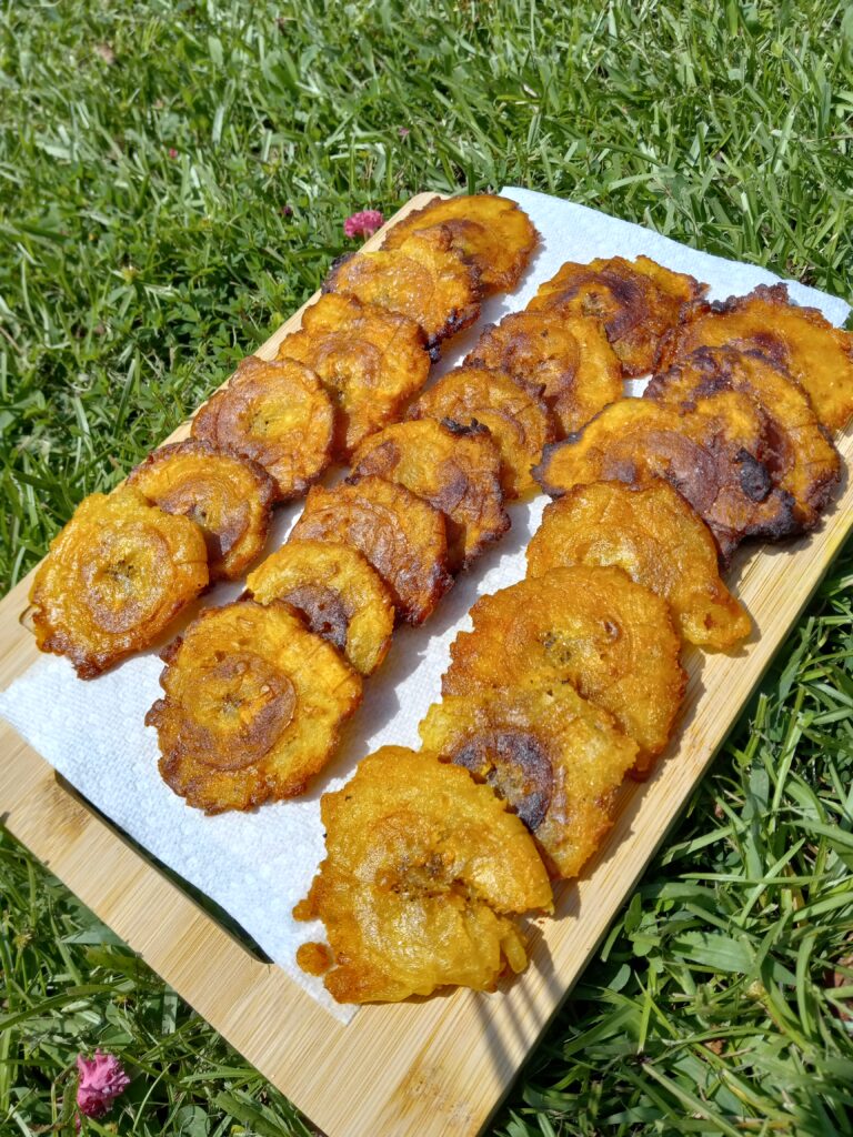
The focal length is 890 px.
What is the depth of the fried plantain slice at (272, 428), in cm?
31.6
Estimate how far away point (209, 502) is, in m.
0.296
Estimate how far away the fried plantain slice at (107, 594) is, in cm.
29.0
